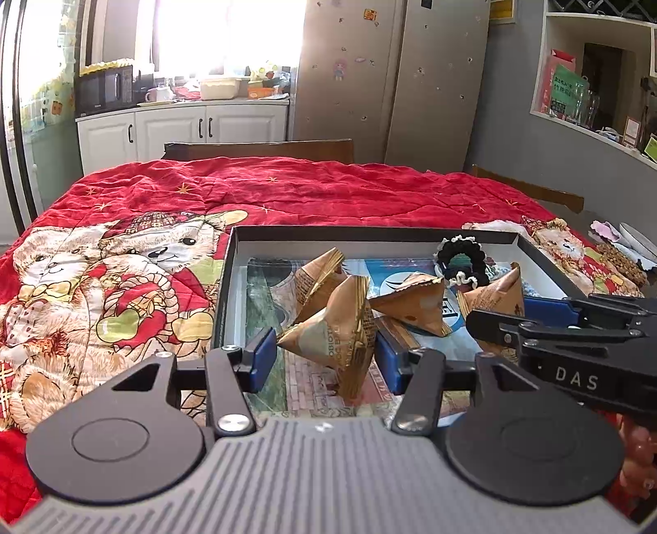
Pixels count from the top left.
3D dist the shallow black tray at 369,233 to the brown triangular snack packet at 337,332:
16 cm.
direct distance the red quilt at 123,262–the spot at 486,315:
31 cm.
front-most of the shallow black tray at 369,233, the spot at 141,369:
The spot at 141,369.
